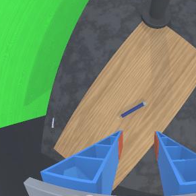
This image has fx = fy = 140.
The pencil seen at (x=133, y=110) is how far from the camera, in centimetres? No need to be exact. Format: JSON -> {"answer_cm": 37}
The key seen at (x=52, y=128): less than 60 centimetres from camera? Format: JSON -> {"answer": true}
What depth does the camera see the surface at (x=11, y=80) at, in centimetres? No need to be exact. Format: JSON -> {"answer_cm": 54}
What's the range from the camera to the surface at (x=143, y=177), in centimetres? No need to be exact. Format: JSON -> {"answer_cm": 38}
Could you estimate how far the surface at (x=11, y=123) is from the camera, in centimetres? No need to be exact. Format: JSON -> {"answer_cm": 61}
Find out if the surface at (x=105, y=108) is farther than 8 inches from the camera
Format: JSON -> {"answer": true}
